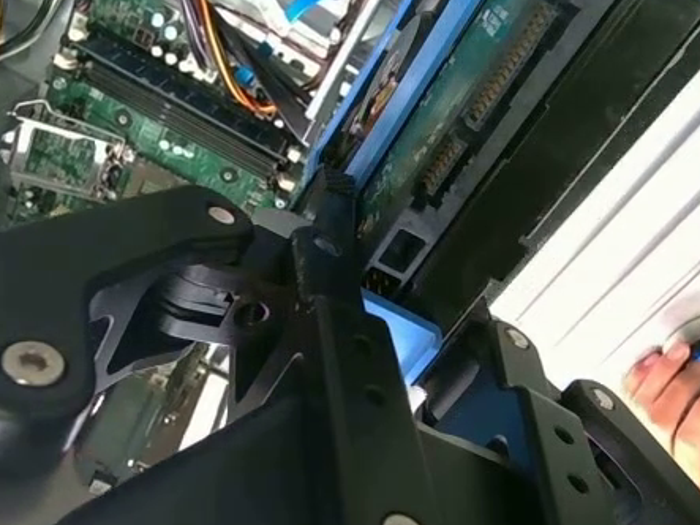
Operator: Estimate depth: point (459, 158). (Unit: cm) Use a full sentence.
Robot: Seen from the camera, point (459, 158) lies at a depth of 12.1 centimetres.
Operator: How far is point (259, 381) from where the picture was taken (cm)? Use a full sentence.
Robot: In camera coordinates, point (259, 381) has a depth of 10.7 centimetres.
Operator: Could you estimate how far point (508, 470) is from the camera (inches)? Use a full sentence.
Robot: Measured from the camera, point (508, 470) is 3.7 inches away.
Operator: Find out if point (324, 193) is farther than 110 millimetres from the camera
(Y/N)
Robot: Y
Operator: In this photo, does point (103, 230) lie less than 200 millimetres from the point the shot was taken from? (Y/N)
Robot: Y
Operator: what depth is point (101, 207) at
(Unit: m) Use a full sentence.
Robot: From the lens, point (101, 207) is about 0.098 metres away.
